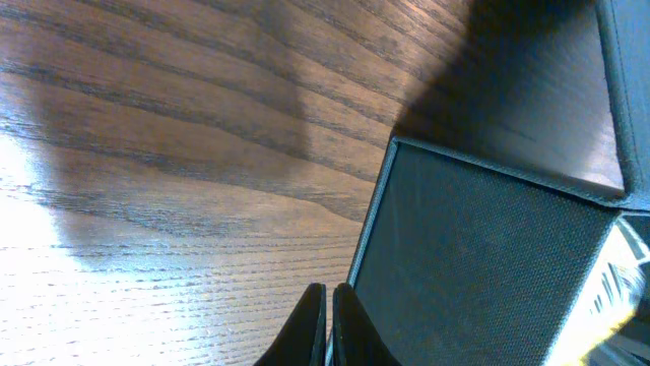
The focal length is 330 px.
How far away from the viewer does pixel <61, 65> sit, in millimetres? 78 mm.
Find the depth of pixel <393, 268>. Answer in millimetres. 143 mm.
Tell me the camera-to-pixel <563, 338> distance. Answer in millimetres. 98 mm.
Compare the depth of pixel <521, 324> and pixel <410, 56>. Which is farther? Pixel <410, 56>.
